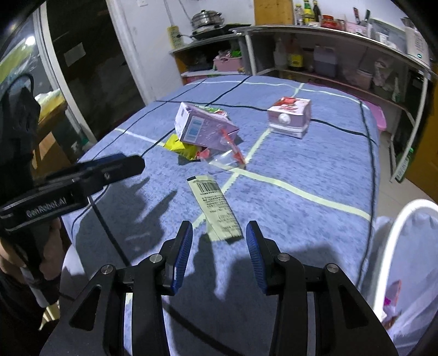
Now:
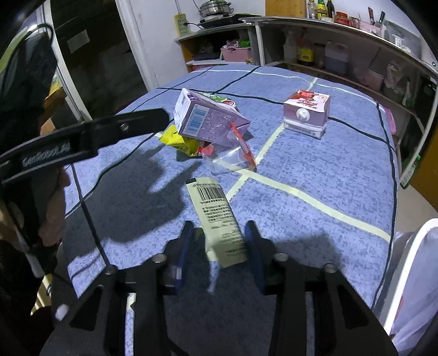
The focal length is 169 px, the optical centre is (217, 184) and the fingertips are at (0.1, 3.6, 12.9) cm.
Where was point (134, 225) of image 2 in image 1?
[144, 219]
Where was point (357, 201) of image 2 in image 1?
[335, 187]
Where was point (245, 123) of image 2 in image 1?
[235, 130]
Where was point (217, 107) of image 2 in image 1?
[211, 117]
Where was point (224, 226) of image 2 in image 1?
[220, 210]
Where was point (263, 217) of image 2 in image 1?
[252, 203]
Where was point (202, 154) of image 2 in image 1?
[200, 157]
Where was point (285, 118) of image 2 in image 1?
[271, 123]
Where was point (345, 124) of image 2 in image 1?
[326, 123]
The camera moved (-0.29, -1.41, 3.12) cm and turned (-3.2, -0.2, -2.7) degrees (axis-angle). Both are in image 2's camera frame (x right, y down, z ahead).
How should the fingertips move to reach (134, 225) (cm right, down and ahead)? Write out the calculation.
In image 1: (144, 219)
Lens distortion: too large to triangulate
Estimated depth ~ 14.4 cm
Right of the camera ~ -7.9 cm
Down from the camera ~ 3.9 cm
From the fingertips = (right, down, depth) - fingertips = (-7.9, 3.9, 14.4) - (0.1, 3.6, 12.9) = (-8.0, 0.3, 1.5) cm
If I closed now, would that point be between the fingertips? no
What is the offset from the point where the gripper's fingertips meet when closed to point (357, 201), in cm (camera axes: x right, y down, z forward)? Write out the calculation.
In image 1: (335, 187)
Lens distortion: too large to triangulate
Estimated depth ~ 11.1 cm
Right of the camera ~ 12.4 cm
Down from the camera ~ 1.6 cm
From the fingertips = (right, down, depth) - fingertips = (12.4, 1.6, 11.1) - (0.1, 3.6, 12.9) = (12.3, -2.0, -1.8) cm
If I closed now, would that point be between the fingertips? no
